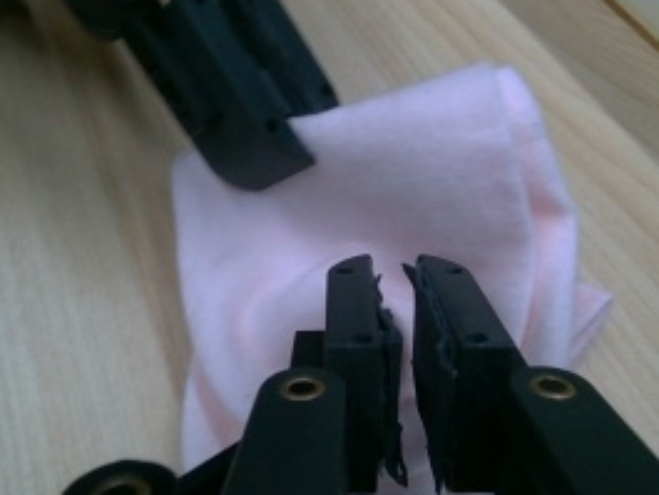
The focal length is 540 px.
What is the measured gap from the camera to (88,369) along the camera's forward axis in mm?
125

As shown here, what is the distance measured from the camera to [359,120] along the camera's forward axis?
99 mm

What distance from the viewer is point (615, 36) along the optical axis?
0.664 ft

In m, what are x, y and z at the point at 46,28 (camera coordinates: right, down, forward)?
(-0.094, -0.072, 0.183)

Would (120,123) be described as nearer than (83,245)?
No

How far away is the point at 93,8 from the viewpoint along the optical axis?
0.11 m

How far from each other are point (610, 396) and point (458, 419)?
84mm

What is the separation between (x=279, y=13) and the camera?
122 mm

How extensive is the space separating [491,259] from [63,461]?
0.318 ft

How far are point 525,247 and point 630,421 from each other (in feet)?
0.21

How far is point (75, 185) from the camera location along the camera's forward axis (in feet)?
0.49

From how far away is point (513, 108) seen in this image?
0.312ft

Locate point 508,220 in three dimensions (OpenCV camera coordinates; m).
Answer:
(0.031, -0.005, 0.094)

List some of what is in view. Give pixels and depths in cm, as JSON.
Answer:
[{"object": "cloth", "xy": [419, 190], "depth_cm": 9.7}]

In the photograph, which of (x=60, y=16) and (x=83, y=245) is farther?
(x=60, y=16)

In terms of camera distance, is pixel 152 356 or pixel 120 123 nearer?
pixel 152 356

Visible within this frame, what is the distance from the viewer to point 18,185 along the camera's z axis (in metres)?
0.15

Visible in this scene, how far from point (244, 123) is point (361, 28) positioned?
10.9 centimetres
